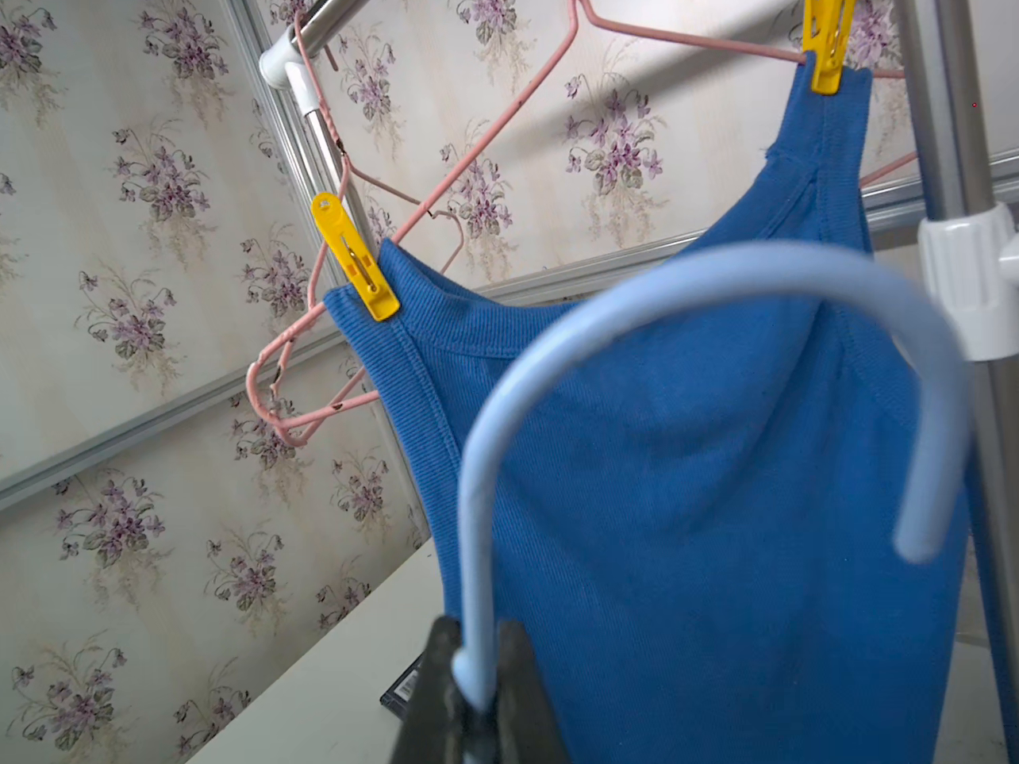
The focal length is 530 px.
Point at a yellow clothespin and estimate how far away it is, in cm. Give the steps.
Position in the image: (343, 240)
Opposite edges: (319, 195), (388, 317)
Span in the image = √((388 − 319)² + (317 − 195)²) = 140 px
Physical span ≈ 5.8 cm
Depth = focal length × physical span / span in the image = 530 × 5.8 / 140 = 22.0 cm
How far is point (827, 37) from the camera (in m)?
0.273
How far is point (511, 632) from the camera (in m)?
0.090
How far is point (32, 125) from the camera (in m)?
0.679
